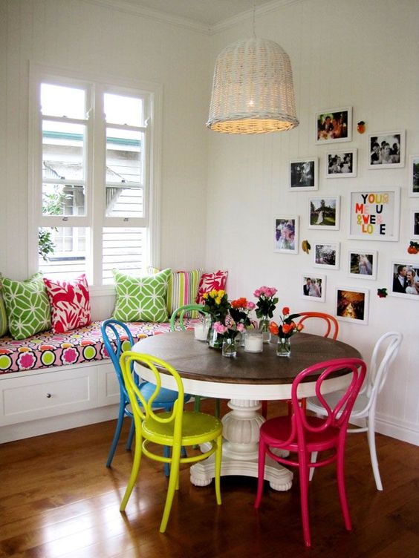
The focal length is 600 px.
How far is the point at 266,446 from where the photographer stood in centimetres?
291

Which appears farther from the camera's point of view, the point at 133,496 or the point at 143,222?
the point at 143,222

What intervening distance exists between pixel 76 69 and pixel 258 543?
3.49 meters

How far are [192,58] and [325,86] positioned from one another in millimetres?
1391

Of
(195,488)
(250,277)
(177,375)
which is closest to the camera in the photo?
(177,375)

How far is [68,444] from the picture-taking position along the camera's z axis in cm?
375

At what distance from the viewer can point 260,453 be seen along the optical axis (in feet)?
9.62

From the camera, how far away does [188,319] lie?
4895mm

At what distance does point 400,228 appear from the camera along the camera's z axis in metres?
3.81

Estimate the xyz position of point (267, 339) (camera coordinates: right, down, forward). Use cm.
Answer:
(34, 35, 345)

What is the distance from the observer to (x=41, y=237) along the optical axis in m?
4.46

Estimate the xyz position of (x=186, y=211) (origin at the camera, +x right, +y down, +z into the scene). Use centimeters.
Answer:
(-20, -59, 524)

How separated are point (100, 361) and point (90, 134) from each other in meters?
1.76

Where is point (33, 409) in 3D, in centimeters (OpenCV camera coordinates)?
(-112, 83, 381)

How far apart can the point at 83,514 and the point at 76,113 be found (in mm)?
2945

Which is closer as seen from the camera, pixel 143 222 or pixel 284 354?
pixel 284 354

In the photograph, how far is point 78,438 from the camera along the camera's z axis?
3.85 meters

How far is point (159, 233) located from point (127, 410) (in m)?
2.06

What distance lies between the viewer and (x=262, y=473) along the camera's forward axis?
2951 mm

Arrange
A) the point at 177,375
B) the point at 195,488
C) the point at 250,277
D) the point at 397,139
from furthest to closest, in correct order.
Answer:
the point at 250,277 > the point at 397,139 > the point at 195,488 > the point at 177,375

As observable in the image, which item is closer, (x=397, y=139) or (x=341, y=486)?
(x=341, y=486)

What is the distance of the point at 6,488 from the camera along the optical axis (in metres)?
3.13

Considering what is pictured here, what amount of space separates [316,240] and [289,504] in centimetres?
201
